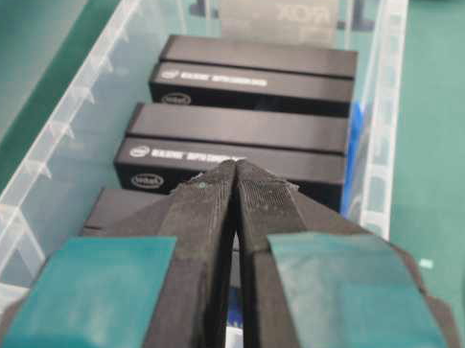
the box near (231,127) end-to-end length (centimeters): 13.5
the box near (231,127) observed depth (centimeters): 38.2
